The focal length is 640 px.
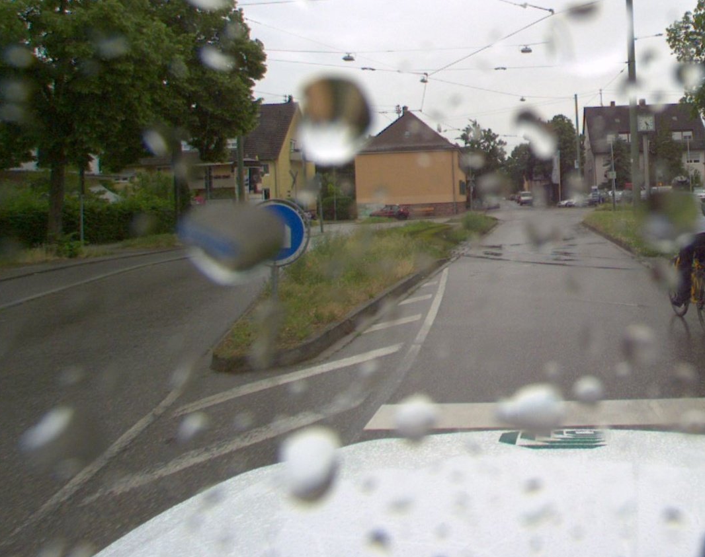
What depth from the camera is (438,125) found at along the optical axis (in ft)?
223

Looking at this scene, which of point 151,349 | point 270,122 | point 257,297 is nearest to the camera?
point 151,349

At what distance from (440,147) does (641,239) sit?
50.7m

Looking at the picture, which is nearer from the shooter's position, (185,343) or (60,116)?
(185,343)

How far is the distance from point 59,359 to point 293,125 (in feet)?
232

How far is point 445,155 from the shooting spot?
64.2 meters

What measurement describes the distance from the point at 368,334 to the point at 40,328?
18.2 ft

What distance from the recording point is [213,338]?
279 inches

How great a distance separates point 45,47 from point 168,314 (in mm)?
17200

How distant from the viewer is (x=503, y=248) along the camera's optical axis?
1820 cm

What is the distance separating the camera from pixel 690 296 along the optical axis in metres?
6.40

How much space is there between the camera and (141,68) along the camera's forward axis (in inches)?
878

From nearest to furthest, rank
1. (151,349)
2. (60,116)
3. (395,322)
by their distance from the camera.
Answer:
(151,349) < (395,322) < (60,116)

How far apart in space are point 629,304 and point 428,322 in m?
2.58

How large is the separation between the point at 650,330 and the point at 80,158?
2111cm

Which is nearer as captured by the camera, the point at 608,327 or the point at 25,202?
the point at 608,327

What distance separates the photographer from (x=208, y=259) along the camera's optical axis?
7092 mm

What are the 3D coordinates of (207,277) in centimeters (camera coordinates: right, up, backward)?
(-128, 6, -709)

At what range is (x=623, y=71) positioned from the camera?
22.7 metres

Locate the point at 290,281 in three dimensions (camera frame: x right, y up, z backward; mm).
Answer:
(-867, -6, -11819)

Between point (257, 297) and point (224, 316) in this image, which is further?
point (257, 297)

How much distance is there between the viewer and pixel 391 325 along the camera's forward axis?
7039mm

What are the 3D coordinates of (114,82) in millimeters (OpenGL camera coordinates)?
(-6800, 5996, -21820)
